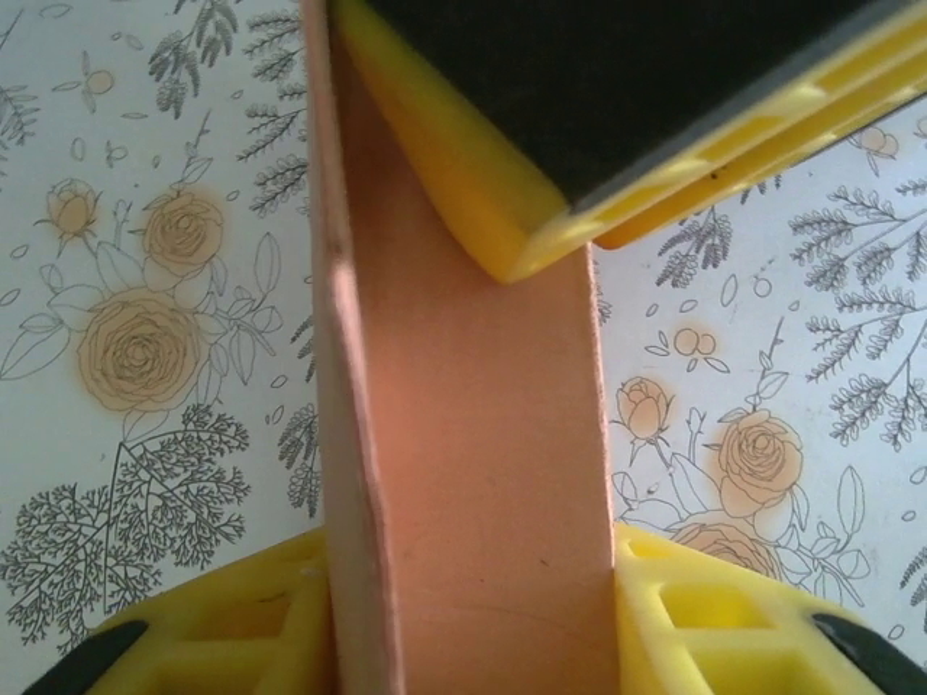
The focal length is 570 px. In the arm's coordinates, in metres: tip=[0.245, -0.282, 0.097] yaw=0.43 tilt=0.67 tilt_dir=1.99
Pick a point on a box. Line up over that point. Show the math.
Box: at (465, 407)
Going straight down, the gripper lands at: (479, 554)
Error right in the image ~ -0.002 m
Error up in the image ~ 0.021 m
Image right, in the arm's axes = (cos(yaw), sin(yaw)) = (cos(0.43), sin(0.43)) = (0.909, 0.417)
Image up, in the arm's axes = (-sin(yaw), cos(yaw)) = (-0.417, 0.909)
Move = error right * image right + error up * image up = -0.002 * (0.909, 0.417) + 0.021 * (-0.417, 0.909) = (-0.011, 0.018) m
Goal = tip + move = (0.245, -0.282) + (-0.011, 0.018) = (0.234, -0.264) m
Length of the move = sqrt((-0.011)**2 + 0.018**2) = 0.021 m
Lined up already (within 0.02 m)? 0.021 >= 0.02, so no
